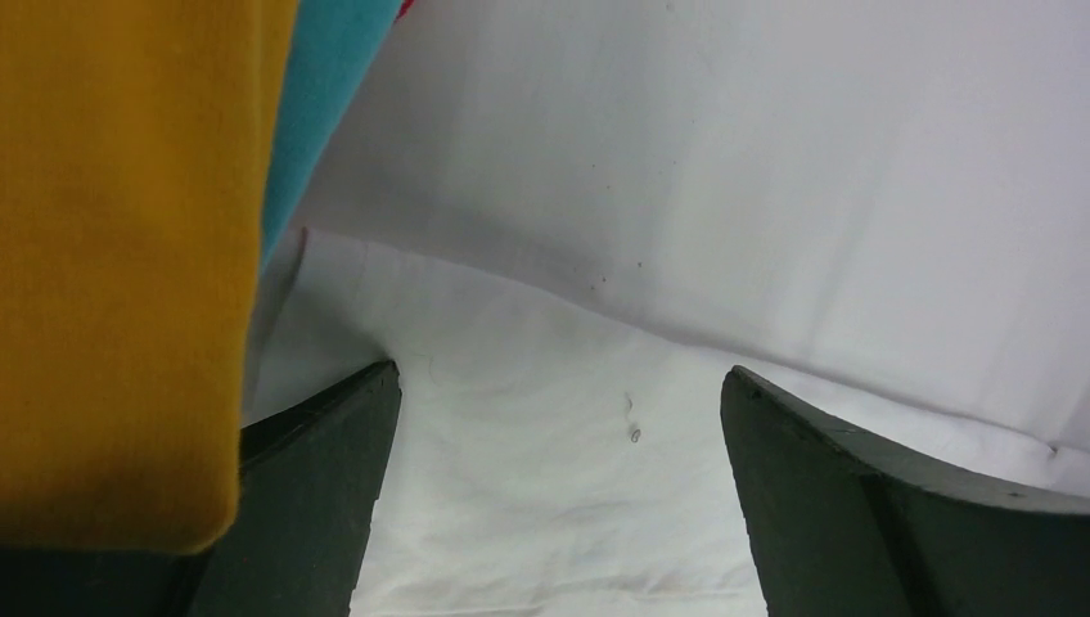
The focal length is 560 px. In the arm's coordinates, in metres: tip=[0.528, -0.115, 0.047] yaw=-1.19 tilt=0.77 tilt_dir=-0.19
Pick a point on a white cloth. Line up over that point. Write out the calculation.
White cloth: at (553, 516)
Spot straight below the gripper: (516, 354)
Gap right in the picture ≈ 0.015 m
Gap up in the picture ≈ -0.063 m
Picture right, in the arm's axes = (cos(yaw), sin(yaw)) = (cos(-1.19), sin(-1.19)) = (0.372, -0.928)
Picture up, in the arm's axes = (-sin(yaw), cos(yaw)) = (0.928, 0.372)
Move = gap right · picture right + gap up · picture up = 0.015 · (0.372, -0.928) + (-0.063) · (0.928, 0.372) = (-0.053, -0.037) m
Goal = tip + move = (0.528, -0.115) + (-0.053, -0.037) = (0.475, -0.152) m
Distance to move = √((-0.053)² + (-0.037)²) = 0.065 m
Lined up before the move (within 0.02 m)? 0.065 ≥ 0.02, so no
